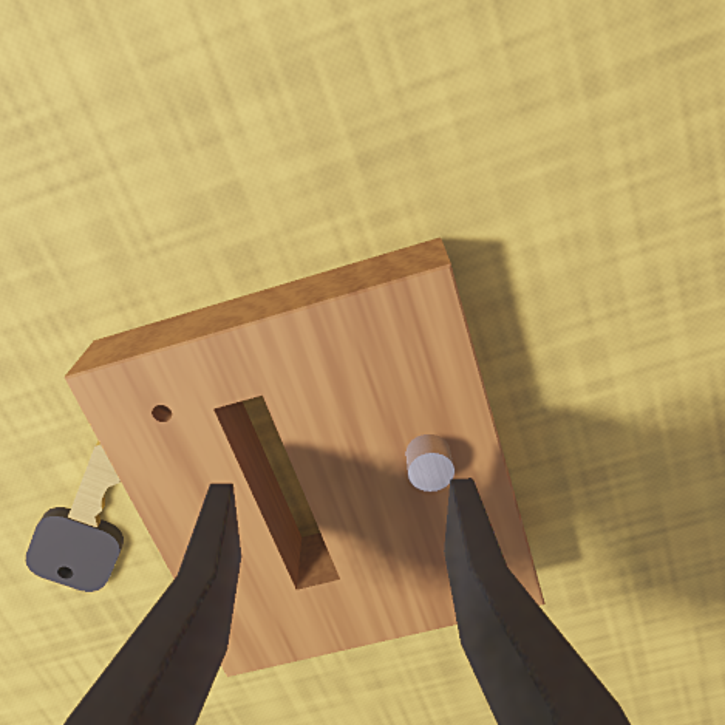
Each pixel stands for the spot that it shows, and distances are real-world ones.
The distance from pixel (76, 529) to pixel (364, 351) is 90 millimetres.
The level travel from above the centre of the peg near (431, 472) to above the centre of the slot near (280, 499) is 33 millimetres.
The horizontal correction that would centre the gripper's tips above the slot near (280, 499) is 15 millimetres.
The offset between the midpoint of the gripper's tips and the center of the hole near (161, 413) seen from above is 40 millimetres.
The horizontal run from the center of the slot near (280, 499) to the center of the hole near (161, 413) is 31 millimetres.
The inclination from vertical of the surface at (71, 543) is 90°.
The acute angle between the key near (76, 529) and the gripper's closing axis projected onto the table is 65°.
